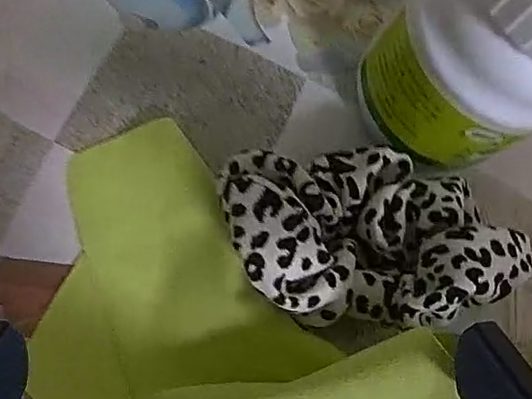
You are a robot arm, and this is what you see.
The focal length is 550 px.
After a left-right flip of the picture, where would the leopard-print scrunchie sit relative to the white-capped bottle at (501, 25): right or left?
Right.
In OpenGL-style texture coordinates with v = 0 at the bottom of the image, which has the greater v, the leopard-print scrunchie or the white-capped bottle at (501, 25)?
The white-capped bottle.
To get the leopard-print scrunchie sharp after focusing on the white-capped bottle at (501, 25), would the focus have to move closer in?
No.
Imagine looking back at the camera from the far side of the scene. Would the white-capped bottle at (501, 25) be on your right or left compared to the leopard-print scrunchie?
Left.
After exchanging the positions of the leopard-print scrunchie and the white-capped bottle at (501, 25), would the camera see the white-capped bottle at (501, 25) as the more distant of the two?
Yes.
